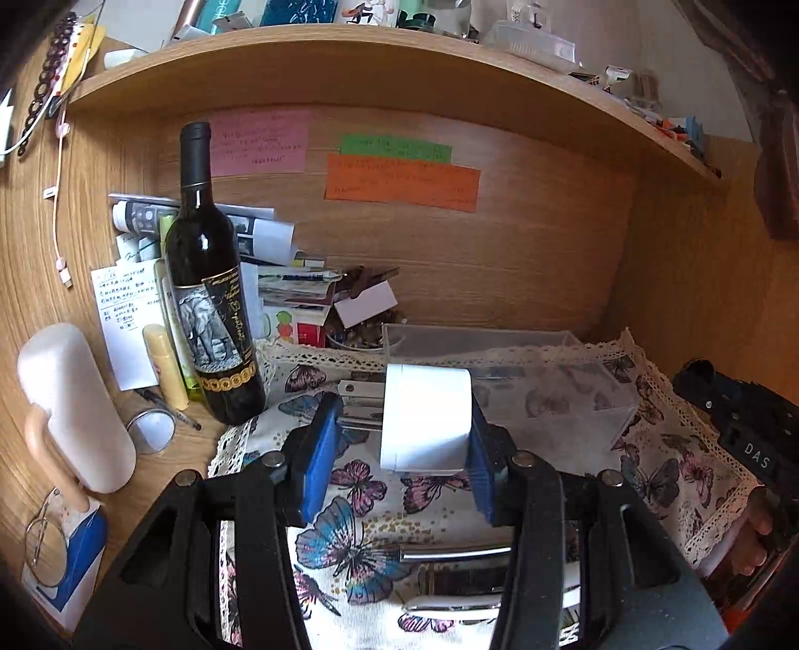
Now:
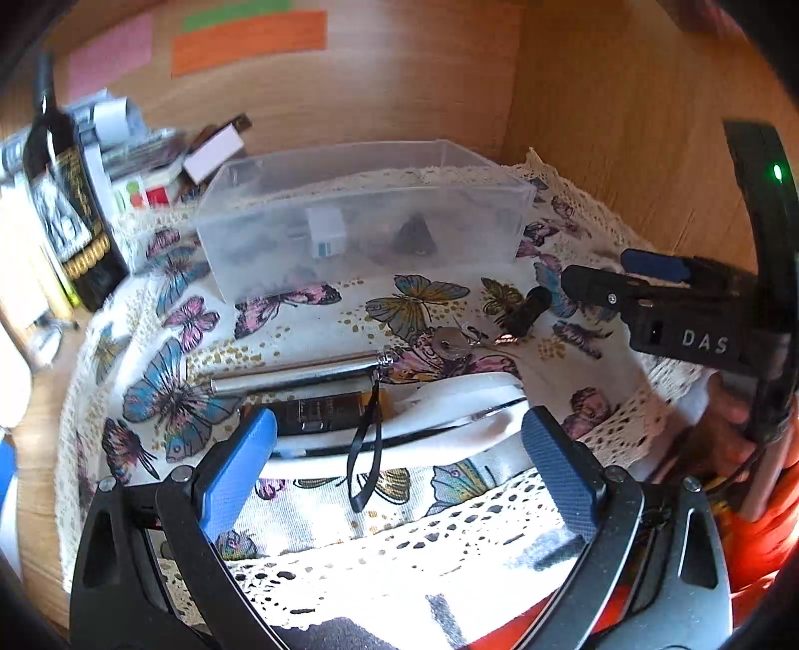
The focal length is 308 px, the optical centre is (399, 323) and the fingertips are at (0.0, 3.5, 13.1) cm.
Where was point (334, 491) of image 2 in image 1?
[486, 627]
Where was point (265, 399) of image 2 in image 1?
[436, 566]
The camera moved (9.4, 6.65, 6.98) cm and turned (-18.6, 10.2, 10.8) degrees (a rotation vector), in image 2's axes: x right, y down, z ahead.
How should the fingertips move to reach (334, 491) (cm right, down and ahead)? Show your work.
Same point in image 1: (486, 627)
Lens distortion: too large to triangulate
Depth by eye ≈ 12.3 cm
Right of the camera ≈ -3.0 cm
Down from the camera ≈ 7.7 cm
Offset = (right, down, depth) - fingertips = (-3.0, 7.7, 12.3) - (0.0, 3.5, 13.1) = (-3.0, 4.2, -0.8) cm
Between the fingers? no
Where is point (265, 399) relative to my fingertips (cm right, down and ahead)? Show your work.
Same point in image 1: (436, 566)
Lens distortion: too large to triangulate
Depth by eye ≈ 15.5 cm
Right of the camera ≈ -7.4 cm
Down from the camera ≈ 4.2 cm
Offset = (right, down, depth) - fingertips = (-7.4, 4.2, 15.5) - (0.0, 3.5, 13.1) = (-7.4, 0.7, 2.4) cm
Between the fingers? no
